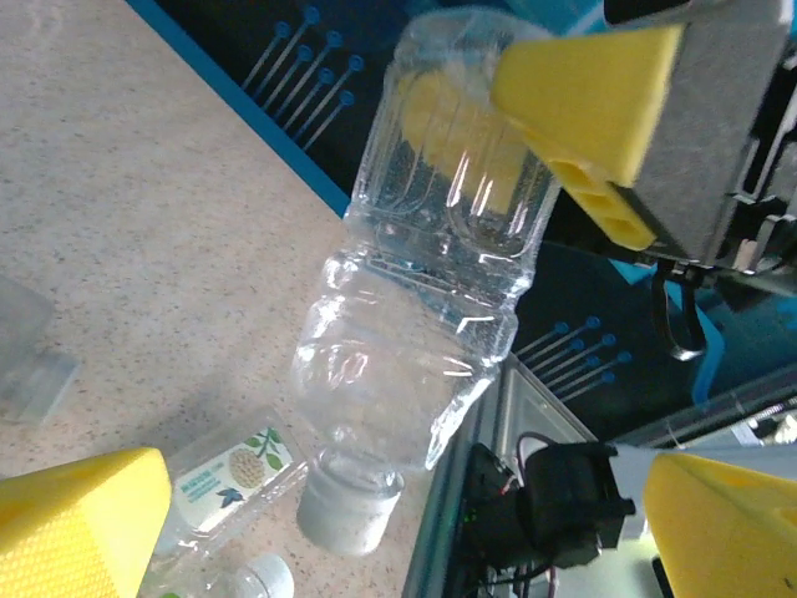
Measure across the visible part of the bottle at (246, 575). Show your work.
Real size ≈ 6.7 cm
Edges: (179, 575), (292, 575)
Apparent size = 292 - 179 = 113 px
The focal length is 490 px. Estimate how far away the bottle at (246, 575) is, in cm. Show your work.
Depth = focal length · real size / apparent size = 490 · 6.7 / 113 = 29.1 cm
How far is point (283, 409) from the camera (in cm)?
39.5
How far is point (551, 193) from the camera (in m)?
0.131
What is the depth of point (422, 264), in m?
0.136
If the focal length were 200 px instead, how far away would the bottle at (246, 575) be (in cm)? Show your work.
Depth = focal length · real size / apparent size = 200 · 6.7 / 113 = 11.9 cm
